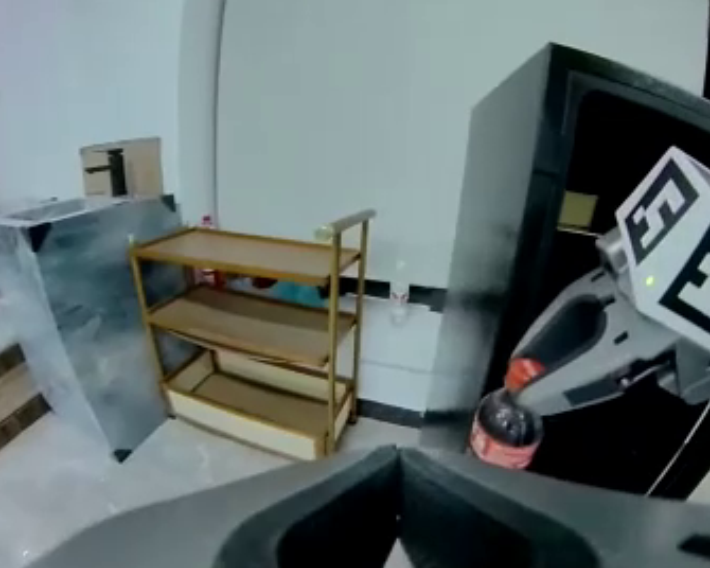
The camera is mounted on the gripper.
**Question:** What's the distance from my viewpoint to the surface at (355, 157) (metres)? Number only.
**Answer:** 1.070

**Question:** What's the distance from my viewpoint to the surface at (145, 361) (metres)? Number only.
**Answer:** 1.047

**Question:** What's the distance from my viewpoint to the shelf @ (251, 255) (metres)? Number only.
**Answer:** 0.893

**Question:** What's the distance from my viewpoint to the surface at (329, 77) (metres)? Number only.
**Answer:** 0.996

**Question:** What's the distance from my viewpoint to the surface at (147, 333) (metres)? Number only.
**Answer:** 1.041

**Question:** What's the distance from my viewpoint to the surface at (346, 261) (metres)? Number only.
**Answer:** 0.910

